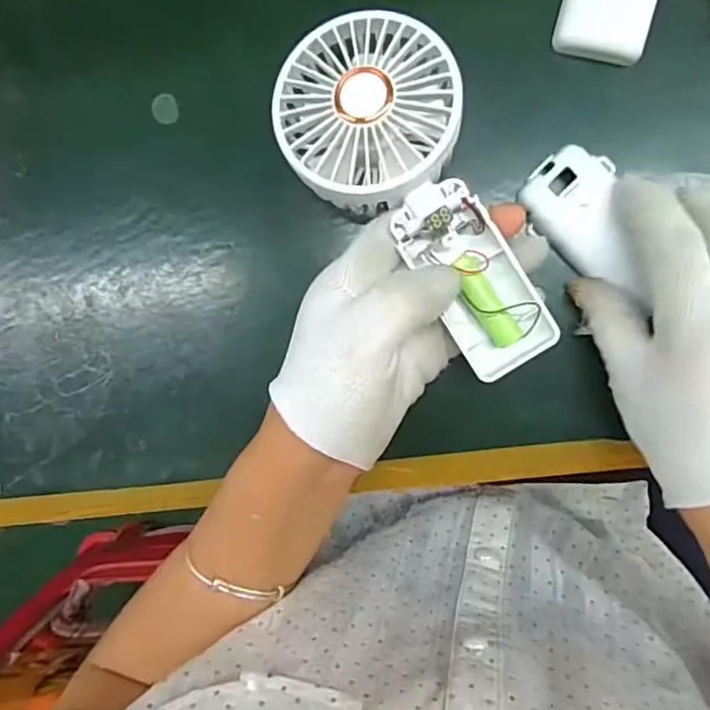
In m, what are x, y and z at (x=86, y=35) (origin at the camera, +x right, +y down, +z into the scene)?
(-0.156, -0.185, 0.350)

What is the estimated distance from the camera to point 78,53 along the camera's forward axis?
351 mm

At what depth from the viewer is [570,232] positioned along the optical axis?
0.990 feet

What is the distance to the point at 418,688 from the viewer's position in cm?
25.8

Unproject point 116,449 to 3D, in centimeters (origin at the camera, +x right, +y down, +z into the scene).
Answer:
(-14.1, 5.6, 35.0)

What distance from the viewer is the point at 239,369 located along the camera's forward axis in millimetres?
338

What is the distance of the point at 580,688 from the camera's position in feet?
0.895

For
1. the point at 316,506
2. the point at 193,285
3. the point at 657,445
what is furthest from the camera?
the point at 193,285

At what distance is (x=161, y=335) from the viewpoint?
0.344 metres

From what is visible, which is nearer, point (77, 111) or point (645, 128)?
point (645, 128)

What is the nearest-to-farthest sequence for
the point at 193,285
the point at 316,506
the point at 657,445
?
the point at 657,445 < the point at 316,506 < the point at 193,285

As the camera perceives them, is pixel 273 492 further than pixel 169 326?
No

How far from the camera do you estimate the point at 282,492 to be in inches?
11.25

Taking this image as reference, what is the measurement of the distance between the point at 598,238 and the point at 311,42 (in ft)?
0.556

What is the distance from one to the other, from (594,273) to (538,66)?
0.376 feet

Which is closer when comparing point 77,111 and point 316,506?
point 316,506

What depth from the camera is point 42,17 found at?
0.348m

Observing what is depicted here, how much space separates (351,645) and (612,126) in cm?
30.0

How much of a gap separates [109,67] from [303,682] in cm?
34.8

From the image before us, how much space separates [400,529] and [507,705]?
0.477 feet

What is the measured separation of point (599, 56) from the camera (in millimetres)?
307

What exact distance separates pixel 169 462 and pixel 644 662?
0.285 m

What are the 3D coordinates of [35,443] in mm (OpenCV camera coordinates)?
(-190, 53, 353)
